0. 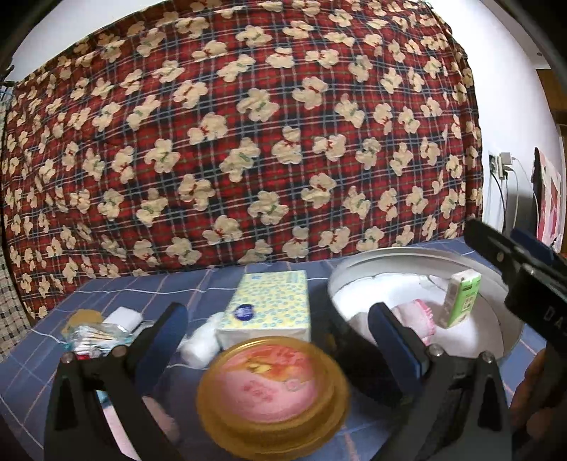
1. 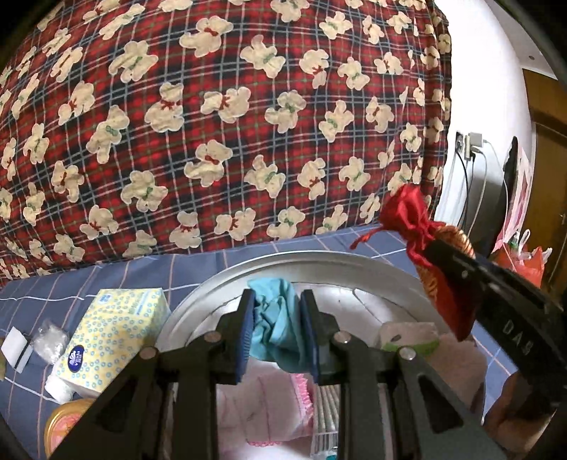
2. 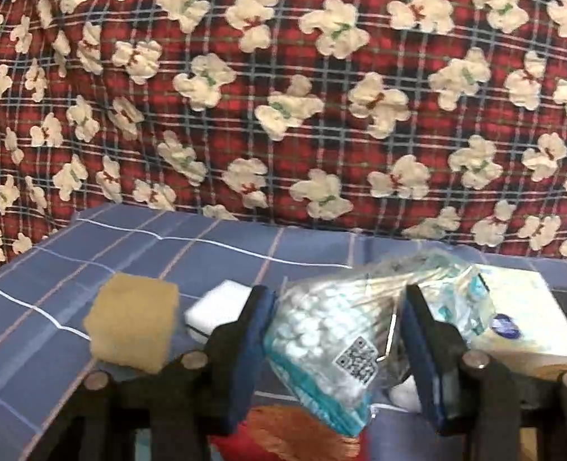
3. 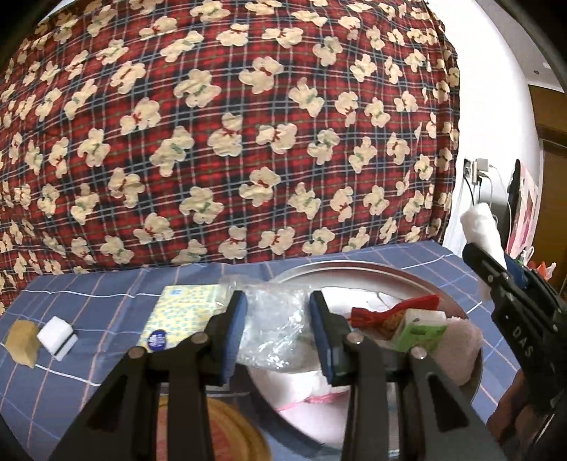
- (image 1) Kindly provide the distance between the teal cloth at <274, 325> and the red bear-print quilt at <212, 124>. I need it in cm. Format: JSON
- {"answer_cm": 28.8}
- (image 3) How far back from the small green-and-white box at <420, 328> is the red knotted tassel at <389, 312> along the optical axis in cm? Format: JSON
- {"answer_cm": 6.5}
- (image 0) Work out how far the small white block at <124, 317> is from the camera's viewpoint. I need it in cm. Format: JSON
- {"answer_cm": 24.0}
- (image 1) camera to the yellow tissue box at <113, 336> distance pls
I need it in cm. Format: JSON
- {"answer_cm": 13.7}
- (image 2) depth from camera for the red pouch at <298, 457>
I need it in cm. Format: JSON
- {"answer_cm": 13.0}
